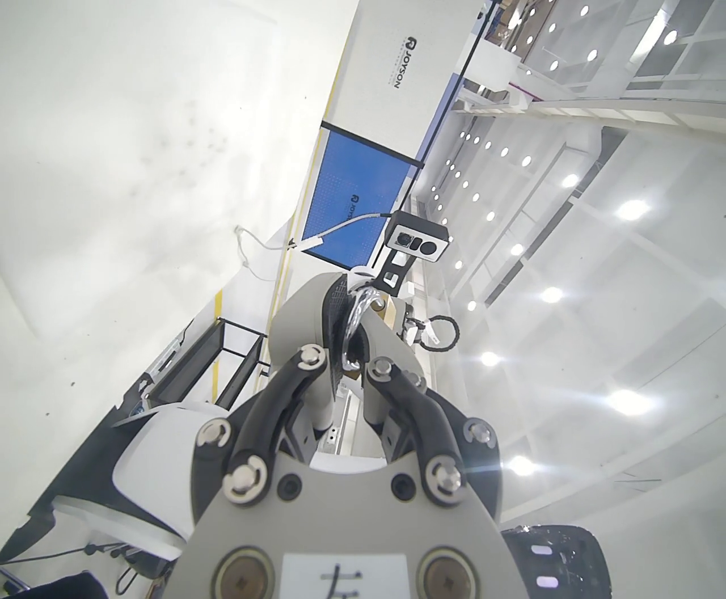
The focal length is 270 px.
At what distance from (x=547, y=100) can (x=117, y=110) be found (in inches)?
254.57

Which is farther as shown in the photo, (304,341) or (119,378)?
(119,378)

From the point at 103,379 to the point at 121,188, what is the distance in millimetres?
182

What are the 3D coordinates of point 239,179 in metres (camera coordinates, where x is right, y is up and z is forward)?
(-0.141, 0.149, 0.331)

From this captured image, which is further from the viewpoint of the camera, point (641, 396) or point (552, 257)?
point (552, 257)

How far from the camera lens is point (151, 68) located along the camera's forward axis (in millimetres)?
155

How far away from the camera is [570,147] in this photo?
4510 millimetres

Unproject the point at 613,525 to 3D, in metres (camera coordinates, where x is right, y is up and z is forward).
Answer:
(2.983, -2.588, 2.747)

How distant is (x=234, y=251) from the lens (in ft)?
1.389

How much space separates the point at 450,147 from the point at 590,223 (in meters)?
4.020

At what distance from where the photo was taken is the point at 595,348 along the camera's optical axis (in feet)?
11.482

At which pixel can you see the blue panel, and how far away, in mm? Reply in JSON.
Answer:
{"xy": [354, 199], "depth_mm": 3127}

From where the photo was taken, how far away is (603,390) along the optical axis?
3.277m

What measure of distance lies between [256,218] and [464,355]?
581.6 cm

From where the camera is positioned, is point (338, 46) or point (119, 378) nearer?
point (119, 378)

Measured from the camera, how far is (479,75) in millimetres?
4223

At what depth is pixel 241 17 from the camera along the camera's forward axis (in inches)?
8.14

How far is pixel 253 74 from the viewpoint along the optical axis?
0.854 ft
